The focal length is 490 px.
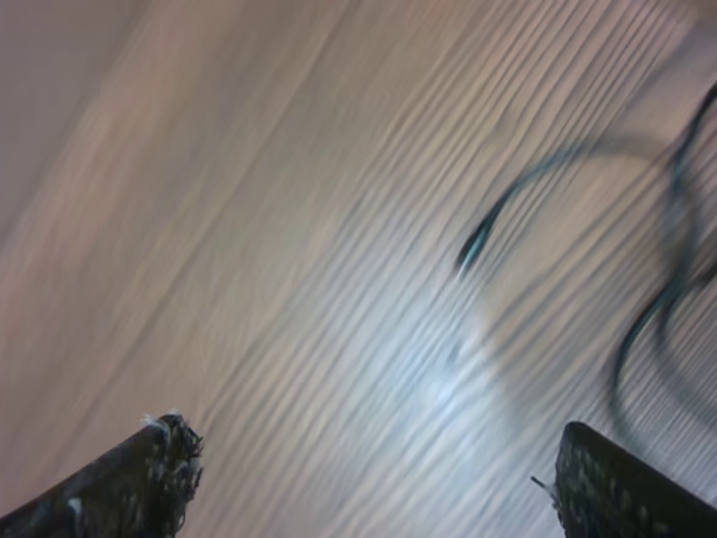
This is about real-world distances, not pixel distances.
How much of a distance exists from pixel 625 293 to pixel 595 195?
63mm

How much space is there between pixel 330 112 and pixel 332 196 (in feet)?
0.20

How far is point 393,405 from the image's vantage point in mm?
326

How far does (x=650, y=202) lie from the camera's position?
0.930ft

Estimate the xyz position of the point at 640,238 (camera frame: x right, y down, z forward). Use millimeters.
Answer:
(171, -18, 284)

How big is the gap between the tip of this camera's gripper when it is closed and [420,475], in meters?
0.25

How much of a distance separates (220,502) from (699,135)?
1.331ft

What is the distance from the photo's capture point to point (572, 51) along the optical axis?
0.996ft

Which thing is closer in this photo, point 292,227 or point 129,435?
point 292,227

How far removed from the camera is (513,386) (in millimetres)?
302

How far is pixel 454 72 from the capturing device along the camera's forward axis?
32.8cm

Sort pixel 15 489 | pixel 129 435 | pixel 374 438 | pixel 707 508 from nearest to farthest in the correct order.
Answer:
pixel 707 508
pixel 374 438
pixel 129 435
pixel 15 489

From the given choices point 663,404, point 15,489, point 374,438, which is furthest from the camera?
point 15,489

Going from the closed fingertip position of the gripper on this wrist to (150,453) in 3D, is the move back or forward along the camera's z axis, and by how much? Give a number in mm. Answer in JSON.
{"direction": "back", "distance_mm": 17}

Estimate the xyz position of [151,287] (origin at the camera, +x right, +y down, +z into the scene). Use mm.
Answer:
(-164, 15, 393)

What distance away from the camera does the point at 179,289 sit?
38.5 centimetres

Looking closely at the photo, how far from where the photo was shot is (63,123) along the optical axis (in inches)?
16.70

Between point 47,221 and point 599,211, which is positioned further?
point 47,221

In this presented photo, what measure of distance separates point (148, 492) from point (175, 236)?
13.39 inches

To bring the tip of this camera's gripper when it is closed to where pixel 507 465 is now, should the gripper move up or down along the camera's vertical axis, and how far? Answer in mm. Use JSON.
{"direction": "down", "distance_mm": 89}

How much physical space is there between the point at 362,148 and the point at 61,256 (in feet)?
0.91

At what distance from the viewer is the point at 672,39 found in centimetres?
28.5

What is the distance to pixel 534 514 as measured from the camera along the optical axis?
0.29 metres

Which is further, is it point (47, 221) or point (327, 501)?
point (47, 221)

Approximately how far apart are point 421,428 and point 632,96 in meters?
0.25

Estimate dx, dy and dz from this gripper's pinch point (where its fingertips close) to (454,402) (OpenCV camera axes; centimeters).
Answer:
(5.9, 5.3, 21.8)

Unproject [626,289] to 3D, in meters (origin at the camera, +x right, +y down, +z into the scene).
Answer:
(0.163, 0.012, 0.285)
